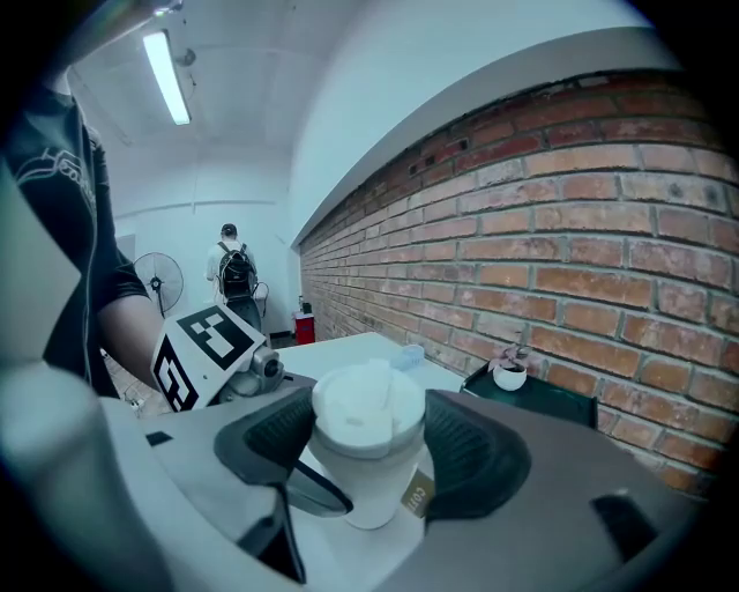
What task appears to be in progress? Gripping a white lidded cup.
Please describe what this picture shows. The picture shows a gripper around a white lidded cup above a white table, with a brick wall and a small potted plant to the right, a person in dark clothing close by on the left, and another person wearing a backpack in the background.
Is it the case that the spot at (260,195) is closer to the camera than the lid at (368,405)? no
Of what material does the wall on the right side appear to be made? The wall on the right appears to be made of brick.
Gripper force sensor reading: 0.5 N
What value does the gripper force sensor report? The gripper force sensor reports a value of 0.5 N.
What is the distance between the camera and the spot at (299,397)? (Unit: centimeters) No need to be exact. Say it as you would aloud. eight centimetres
The spot at (365,171) is how far from the lid at (368,405)? (Unit: centimeters) No need to be exact. Say it as you would aloud. seventy-six centimetres
Which of these is closer to the viewer: the spot at (365,171) or the spot at (423,177)? the spot at (423,177)
